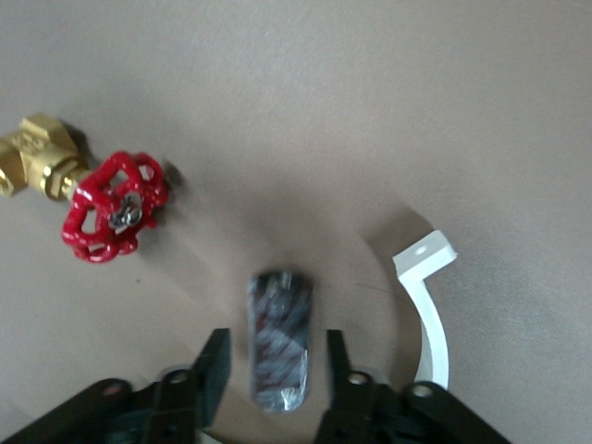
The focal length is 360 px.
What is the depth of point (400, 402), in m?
0.111
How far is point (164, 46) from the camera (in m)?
0.164
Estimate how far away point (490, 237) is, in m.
0.170
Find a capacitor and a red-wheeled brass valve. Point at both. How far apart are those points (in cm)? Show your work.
Capacitor: pixel (279, 338), depth ≈ 16.8 cm
Red-wheeled brass valve: pixel (116, 206), depth ≈ 14.0 cm
Offset across the image ≈ 8.7 cm
Depth offset = 16.8 - 14.0 = 2.8 cm
Distance = √(offset across the image² + depth offset²) = √(8.7² + 2.8²) = 9.1 cm
